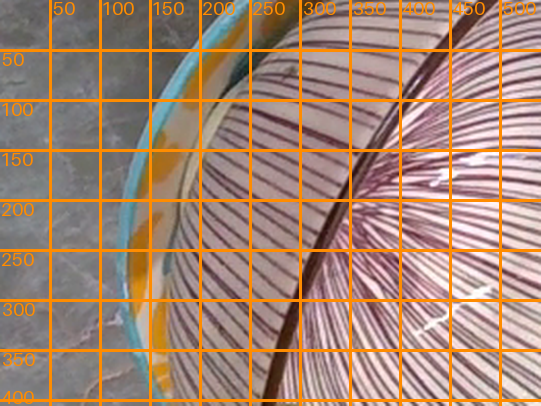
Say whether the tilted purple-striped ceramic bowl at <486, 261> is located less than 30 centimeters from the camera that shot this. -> Yes
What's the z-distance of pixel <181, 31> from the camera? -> 17.2 centimeters
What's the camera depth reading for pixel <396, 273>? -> 15.5 centimeters
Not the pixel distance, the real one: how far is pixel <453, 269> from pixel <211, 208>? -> 7.0 centimeters
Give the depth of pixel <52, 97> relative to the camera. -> 17.3 centimeters
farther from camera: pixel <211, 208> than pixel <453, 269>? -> No
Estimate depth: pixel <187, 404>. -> 9.7 centimeters
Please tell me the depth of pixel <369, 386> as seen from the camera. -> 15.0 centimeters
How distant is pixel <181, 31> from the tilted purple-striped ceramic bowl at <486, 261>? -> 7.9 centimeters
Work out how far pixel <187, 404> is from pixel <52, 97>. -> 9.7 centimeters
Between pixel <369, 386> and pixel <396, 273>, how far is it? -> 2.1 centimeters
